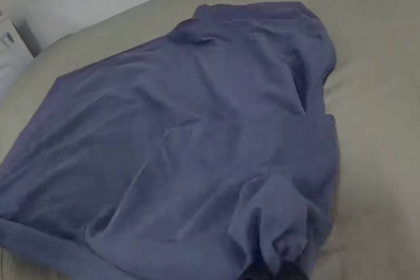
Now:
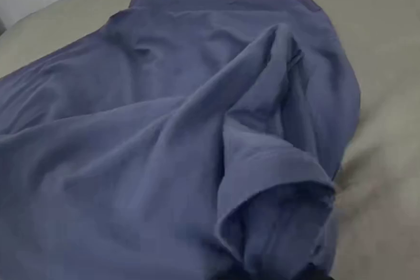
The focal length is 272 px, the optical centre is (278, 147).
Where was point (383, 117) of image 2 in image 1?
[354, 67]
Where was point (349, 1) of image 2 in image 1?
[340, 13]
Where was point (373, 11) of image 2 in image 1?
[354, 18]
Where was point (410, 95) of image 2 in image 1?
[370, 57]
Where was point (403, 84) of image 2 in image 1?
[367, 52]
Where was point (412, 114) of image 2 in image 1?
[371, 65]
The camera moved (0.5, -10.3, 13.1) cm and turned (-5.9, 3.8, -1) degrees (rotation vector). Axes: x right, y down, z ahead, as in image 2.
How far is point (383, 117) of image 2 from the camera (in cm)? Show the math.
In image 1: (354, 67)
Lens distortion: too large to triangulate
Estimated depth: about 16.3 cm
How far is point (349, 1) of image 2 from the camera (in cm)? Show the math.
In image 1: (340, 13)
Lens distortion: too large to triangulate
Estimated depth: about 24.9 cm
